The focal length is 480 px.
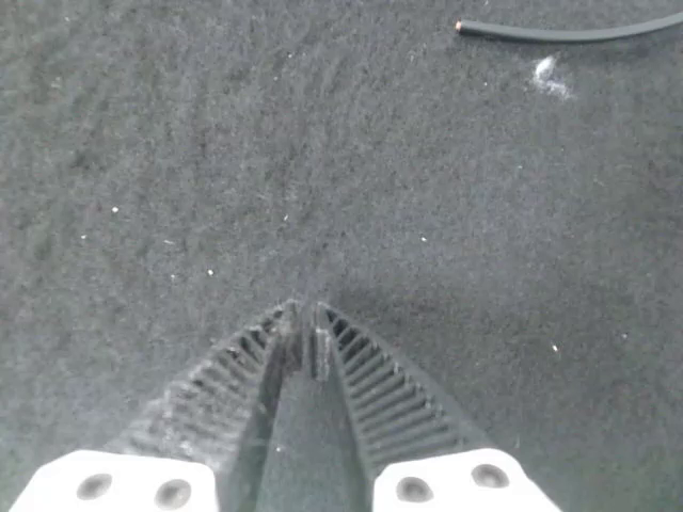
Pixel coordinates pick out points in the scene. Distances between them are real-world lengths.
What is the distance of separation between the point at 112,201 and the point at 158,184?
0.014 metres

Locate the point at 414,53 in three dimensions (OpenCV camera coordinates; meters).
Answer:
(0.023, -0.056, 0.140)

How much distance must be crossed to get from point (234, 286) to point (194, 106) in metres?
0.054

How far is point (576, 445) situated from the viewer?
13.2cm

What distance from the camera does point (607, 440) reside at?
132 mm

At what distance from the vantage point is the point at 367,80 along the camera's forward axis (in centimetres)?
14.1

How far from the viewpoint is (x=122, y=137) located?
0.141m

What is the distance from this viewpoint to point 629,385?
135 millimetres

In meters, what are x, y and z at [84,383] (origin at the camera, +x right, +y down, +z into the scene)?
(-0.070, 0.038, 0.136)

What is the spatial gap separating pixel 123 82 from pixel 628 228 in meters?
0.150

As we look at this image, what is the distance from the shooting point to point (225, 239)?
0.138 meters

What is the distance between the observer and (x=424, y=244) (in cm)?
13.8

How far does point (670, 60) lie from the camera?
5.46 inches

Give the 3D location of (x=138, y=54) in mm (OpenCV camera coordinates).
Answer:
(-58, -57, 142)

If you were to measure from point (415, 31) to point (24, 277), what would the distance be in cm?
13.3

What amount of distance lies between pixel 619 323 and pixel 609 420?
27 mm

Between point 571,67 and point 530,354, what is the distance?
8.2 cm

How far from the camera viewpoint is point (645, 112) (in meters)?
0.138
